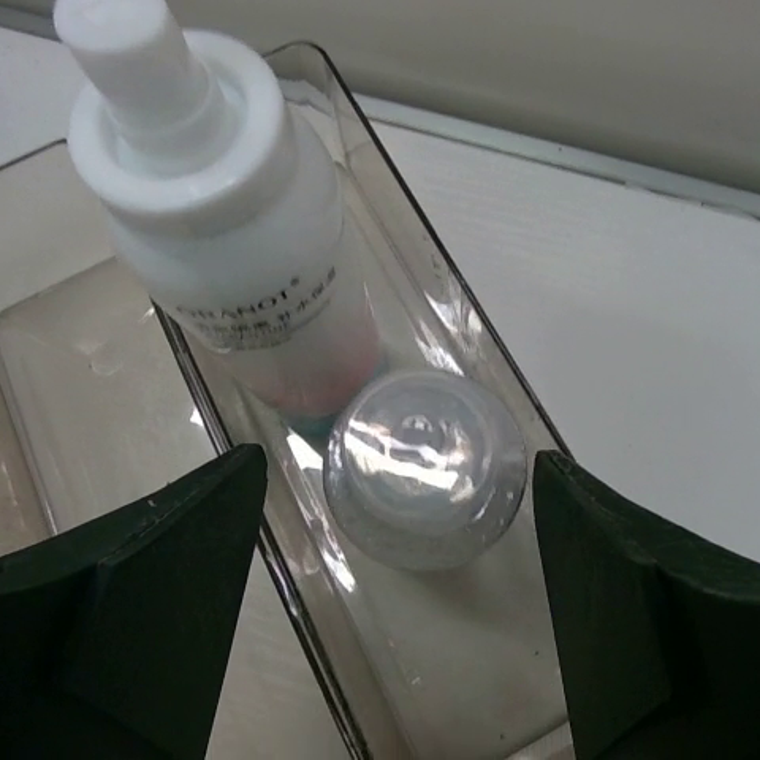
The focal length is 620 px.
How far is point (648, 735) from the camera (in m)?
0.076
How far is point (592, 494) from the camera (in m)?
0.111
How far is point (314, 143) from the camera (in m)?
0.106
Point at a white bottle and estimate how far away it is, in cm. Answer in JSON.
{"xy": [214, 181], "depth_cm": 8.9}
